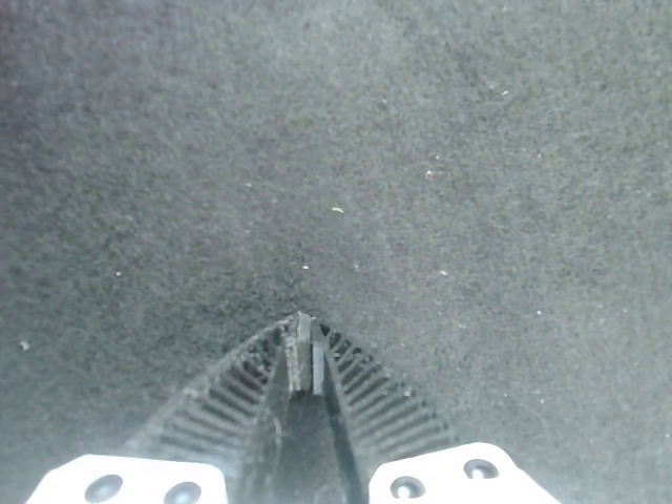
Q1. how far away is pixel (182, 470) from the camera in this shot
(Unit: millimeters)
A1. Approximately 75 millimeters

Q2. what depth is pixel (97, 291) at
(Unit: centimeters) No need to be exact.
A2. Approximately 14 centimeters

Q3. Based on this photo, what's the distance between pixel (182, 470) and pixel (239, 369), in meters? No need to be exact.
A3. Approximately 0.03 meters

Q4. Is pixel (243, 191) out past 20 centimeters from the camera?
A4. No

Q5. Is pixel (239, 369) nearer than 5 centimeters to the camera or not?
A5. No

